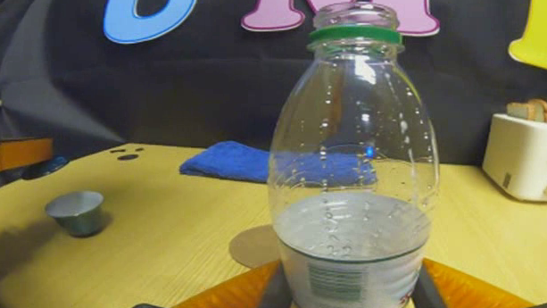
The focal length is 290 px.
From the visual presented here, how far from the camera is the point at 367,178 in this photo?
0.088 metres

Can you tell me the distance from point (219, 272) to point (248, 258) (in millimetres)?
35

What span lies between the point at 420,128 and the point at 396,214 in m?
0.035

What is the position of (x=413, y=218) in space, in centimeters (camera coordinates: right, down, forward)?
(4.7, 2.4, 9.0)

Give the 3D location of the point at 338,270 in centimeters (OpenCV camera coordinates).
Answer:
(2.2, 4.7, 9.5)

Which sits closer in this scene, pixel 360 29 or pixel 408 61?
pixel 360 29

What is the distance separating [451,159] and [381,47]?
659 millimetres

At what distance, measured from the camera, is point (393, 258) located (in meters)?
0.091

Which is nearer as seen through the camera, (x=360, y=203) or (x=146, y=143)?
(x=360, y=203)

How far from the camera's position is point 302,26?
61.8cm

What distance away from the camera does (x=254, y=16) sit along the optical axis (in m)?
0.633

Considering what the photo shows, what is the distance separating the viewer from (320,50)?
0.329 ft

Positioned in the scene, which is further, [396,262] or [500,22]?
[500,22]

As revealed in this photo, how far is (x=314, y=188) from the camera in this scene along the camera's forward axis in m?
0.094

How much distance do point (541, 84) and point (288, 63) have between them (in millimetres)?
634

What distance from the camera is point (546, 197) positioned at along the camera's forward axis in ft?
1.110

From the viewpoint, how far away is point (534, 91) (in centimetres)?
49.6
